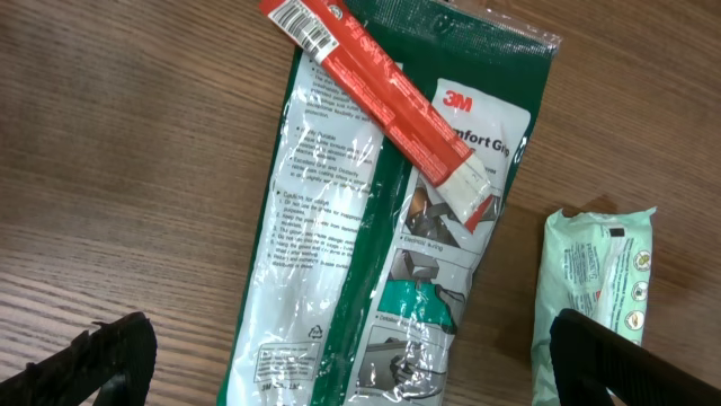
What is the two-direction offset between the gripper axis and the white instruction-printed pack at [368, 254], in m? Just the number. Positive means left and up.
[-0.005, -0.041]

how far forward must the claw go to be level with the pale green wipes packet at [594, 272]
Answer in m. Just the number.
0.097

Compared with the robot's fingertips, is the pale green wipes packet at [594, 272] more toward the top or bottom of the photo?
top

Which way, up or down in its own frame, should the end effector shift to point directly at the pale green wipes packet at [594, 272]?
down

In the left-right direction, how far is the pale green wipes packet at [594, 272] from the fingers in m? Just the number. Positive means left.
-0.133

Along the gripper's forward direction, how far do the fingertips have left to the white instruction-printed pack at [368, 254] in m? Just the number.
0.096

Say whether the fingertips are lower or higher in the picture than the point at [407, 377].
higher

